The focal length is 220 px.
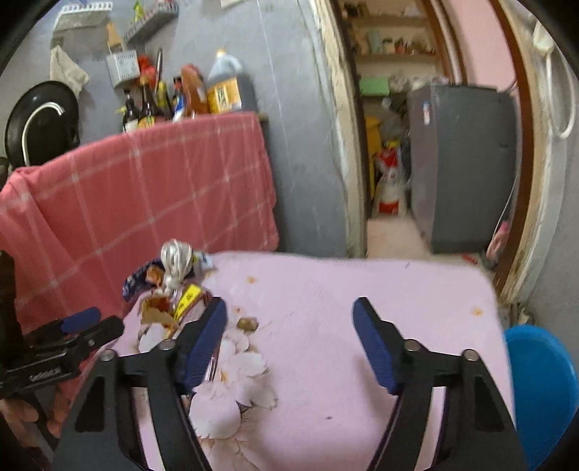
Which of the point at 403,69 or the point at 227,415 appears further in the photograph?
the point at 403,69

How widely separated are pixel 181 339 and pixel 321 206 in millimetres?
655

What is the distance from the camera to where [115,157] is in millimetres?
220

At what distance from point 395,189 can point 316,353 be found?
4.834 feet

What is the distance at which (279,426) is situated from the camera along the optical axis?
0.367 feet

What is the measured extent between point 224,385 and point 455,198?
43.48 inches

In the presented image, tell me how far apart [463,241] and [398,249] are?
37.5 cm

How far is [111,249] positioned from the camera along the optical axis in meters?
0.243

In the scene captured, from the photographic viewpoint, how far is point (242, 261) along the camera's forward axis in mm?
326

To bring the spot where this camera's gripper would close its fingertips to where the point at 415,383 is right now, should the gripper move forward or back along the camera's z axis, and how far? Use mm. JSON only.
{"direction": "back", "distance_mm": 77}

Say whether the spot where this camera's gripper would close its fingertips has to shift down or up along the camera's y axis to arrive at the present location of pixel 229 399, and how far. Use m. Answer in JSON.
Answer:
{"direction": "down", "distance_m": 0.084}

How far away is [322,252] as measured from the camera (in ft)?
2.564

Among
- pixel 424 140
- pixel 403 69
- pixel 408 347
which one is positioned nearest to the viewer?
pixel 408 347

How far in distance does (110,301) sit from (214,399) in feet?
0.782

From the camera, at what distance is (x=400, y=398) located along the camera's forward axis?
0.049 meters

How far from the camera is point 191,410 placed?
128 millimetres

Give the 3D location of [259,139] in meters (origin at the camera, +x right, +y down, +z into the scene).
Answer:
(-0.076, -0.276, 0.553)

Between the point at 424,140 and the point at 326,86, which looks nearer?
the point at 326,86

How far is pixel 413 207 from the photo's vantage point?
127.3 centimetres

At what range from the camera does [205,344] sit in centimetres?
8.2

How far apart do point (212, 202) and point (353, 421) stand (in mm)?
426

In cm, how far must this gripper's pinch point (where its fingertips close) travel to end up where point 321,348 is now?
7.7

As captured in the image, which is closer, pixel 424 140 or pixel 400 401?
pixel 400 401

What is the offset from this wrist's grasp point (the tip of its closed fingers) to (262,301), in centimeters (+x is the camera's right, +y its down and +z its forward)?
(-2.9, 3.2, 11.9)

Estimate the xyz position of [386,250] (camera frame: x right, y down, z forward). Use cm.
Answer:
(54.3, 4.8, 113.7)

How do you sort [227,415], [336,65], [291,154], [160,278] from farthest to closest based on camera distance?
[291,154], [336,65], [160,278], [227,415]

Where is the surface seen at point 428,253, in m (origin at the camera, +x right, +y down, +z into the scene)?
(0.755, 0.064, 1.020)
